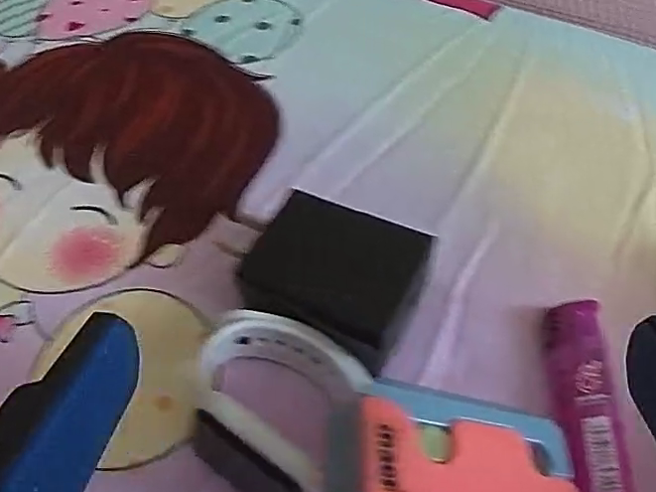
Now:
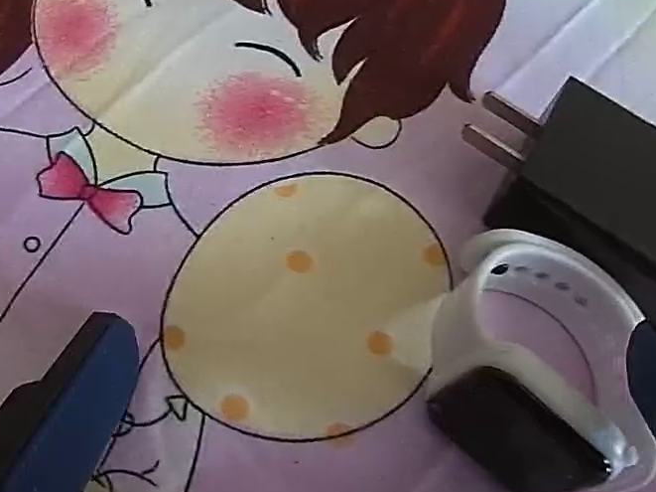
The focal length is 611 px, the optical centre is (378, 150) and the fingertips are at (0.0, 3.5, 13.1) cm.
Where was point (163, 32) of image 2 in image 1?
[27, 206]
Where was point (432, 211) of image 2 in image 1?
[205, 306]
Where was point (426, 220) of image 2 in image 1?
[199, 313]
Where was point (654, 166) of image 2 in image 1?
[355, 246]
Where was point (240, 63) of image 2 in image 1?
[74, 221]
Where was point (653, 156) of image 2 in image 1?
[355, 238]
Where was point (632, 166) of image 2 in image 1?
[333, 250]
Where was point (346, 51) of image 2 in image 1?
[149, 200]
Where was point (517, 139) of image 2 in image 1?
[252, 246]
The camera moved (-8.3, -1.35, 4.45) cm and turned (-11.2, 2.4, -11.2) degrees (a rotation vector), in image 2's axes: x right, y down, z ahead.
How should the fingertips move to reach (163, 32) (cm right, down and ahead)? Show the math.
Match in image 1: (27, 206)
Lens distortion: too large to triangulate
Depth ~ 15.1 cm
Right of the camera ~ -5.6 cm
Down from the camera ~ -3.1 cm
From the fingertips = (right, down, depth) - fingertips = (-5.6, -3.1, 15.1) - (0.0, 3.5, 13.1) = (-5.6, -6.6, 2.0) cm
Between the fingers? no
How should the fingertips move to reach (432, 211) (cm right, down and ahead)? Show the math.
Match in image 1: (205, 306)
Lens distortion: small
Without the rotation = (205, 306) rotated by (11.2, -2.4, 11.2) degrees = (166, 147)
Shift in x = 166 - 432 = -266 px
Pixels from centre = 166 - 378 = -212 px
Depth = (focal length * move right - pixels from centre * move ahead) / shift = (611 * (-8.3) - (-212) * 4.45) / (-266) = (-5071.3 - (-943.4)) / (-266) = -4127.9 / (-266) = 15.5 cm
Right of the camera = (x - centre x) * depth / focal length = (432 - 378) * 15.5 / 611 = 1.4 cm
Down from the camera = (y - centre y) * depth / focal length = (211 - 150) * 15.5 / 611 = 1.5 cm
From the fingertips = (right, down, depth) - fingertips = (1.4, 1.5, 15.5) - (0.0, 3.5, 13.1) = (1.4, -2.0, 2.4) cm
Between the fingers? no
